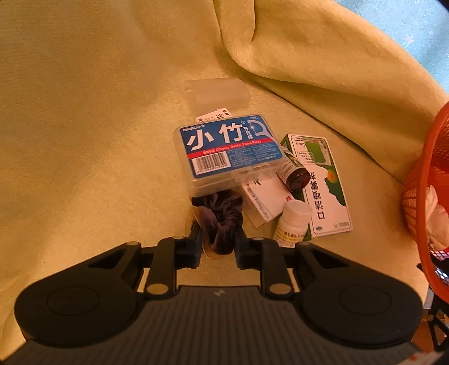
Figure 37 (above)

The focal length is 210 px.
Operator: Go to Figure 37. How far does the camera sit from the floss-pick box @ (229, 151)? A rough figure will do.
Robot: Depth: 15 cm.
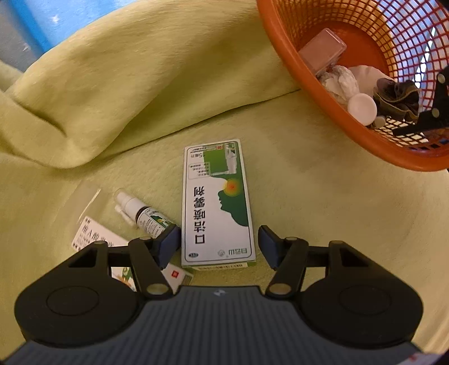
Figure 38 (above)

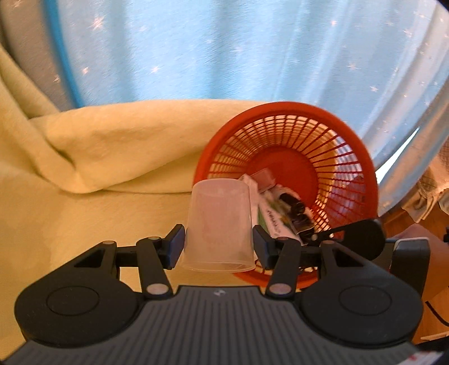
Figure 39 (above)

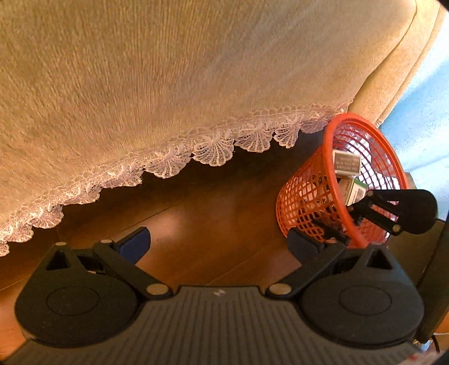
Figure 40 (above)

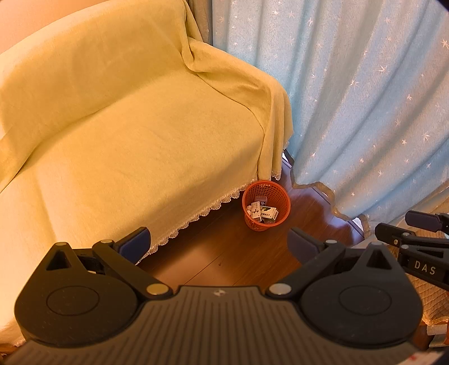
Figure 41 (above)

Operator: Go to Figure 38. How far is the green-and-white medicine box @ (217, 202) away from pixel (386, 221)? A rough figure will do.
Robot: Roughly 16 cm.
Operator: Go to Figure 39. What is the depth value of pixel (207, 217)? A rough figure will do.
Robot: About 14 cm from the camera.
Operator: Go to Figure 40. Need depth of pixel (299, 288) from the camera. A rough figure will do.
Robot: Approximately 6 cm.
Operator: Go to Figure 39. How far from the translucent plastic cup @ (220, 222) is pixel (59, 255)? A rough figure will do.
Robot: Estimated: 34 cm.
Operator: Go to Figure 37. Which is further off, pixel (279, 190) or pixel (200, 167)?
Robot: Pixel (279, 190) is farther.
